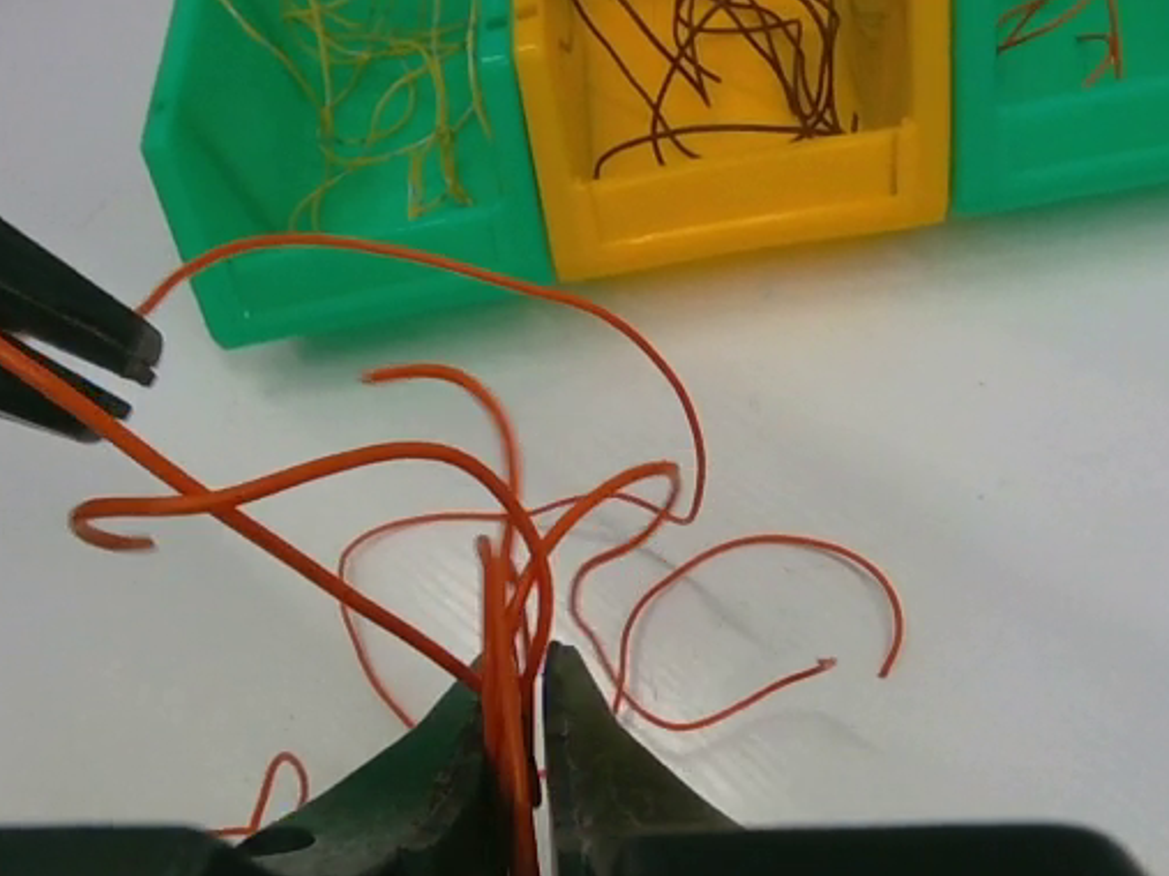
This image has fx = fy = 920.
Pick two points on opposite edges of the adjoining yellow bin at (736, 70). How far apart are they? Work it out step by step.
Actual span ≈ 12.0 cm
Opposite edges: (531, 134), (948, 134)
Span in the image = 948 − 531 = 417 px
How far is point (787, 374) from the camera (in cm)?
28.9
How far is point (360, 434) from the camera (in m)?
0.314
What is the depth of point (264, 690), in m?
0.282
